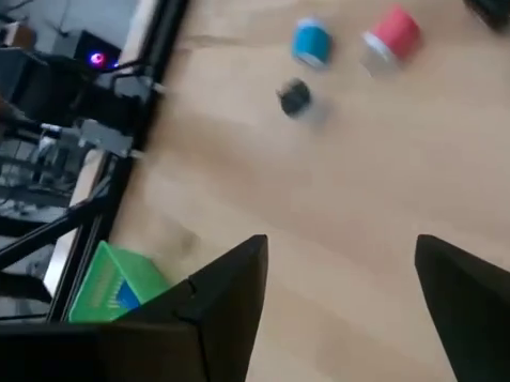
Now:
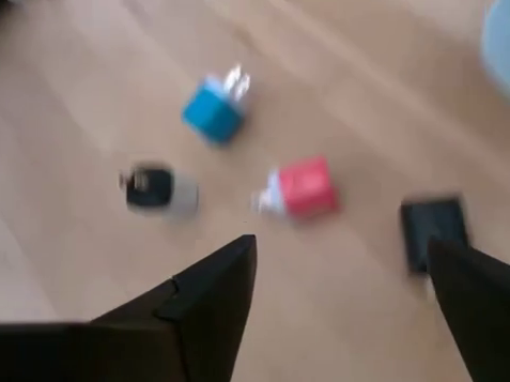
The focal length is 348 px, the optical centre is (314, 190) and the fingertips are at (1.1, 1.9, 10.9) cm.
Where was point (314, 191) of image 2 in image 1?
[401, 24]
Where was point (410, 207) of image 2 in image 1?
out of view
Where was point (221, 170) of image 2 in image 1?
[334, 77]
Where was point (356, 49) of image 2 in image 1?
out of view
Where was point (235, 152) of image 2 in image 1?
[337, 62]
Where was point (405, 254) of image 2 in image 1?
[486, 22]
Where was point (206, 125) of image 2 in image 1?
[311, 48]
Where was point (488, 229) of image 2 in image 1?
out of view
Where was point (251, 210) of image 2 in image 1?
[367, 82]
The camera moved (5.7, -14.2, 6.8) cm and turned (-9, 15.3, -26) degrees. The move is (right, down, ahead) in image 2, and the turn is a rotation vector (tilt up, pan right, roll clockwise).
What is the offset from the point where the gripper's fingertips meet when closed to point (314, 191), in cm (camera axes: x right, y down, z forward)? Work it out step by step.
In image 1: (401, 24)
Lens distortion: small
Without the rotation = (401, 24) rotated by (9, -15.3, 26) degrees = (389, 3)
Disparity in y = 3 − 191 = -188 px
Pixels from centre = 3 − 190 = -187 px
Depth = (focal length × move down − pixels from centre × move ahead) / disparity = (348 × (-14.2) − (-187) × 6.8) / (-188) = (-4941.6 − (-1271.6)) / (-188) = -3670 / (-188) = 19.5 cm
Right of the camera = (x − centre x) × depth / focal length = (314 − 314) × 19.5 / 348 = 0.0 cm
Down from the camera = (y − centre y) × depth / focal length = (191 − 190) × 19.5 / 348 = 0.1 cm
From the fingertips = (right, down, depth) − fingertips = (0.0, 0.1, 19.5) − (1.1, 1.9, 10.9) = (-1.1, -1.8, 8.6) cm
Between the fingers? no
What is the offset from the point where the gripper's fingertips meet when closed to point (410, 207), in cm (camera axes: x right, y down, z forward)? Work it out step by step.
In image 1: out of view, so can't triangulate
Estimated depth ≈ 18.1 cm
Right of the camera = (x − centre x) × depth / focal length = (410 − 314) × 18.1 / 348 = 5.0 cm
Down from the camera = (y − centre y) × depth / focal length = (207 − 190) × 18.1 / 348 = 0.9 cm
From the fingertips = (right, down, depth) − fingertips = (5.0, 0.9, 18.1) − (1.1, 1.9, 10.9) = (3.9, -1.0, 7.2) cm
Between the fingers? no
